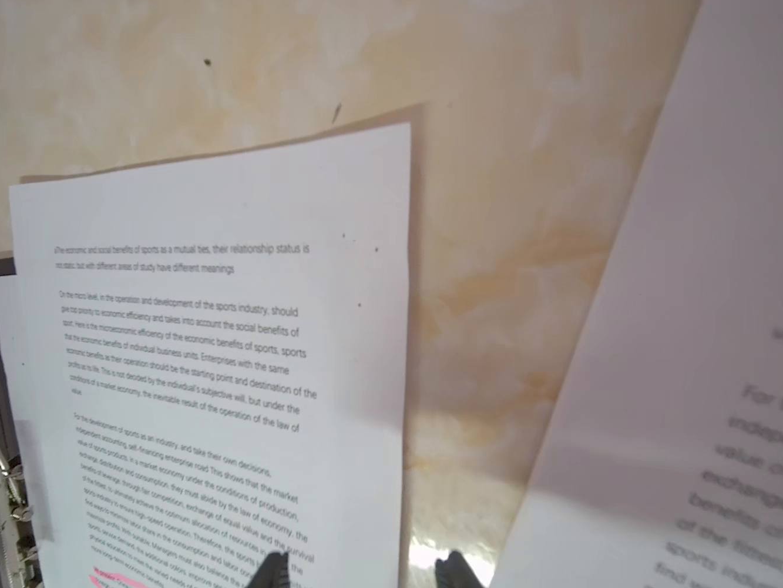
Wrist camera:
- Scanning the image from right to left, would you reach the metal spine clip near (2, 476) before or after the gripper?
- after
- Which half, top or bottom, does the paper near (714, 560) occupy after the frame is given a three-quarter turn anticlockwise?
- bottom
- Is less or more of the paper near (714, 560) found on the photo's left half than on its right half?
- less
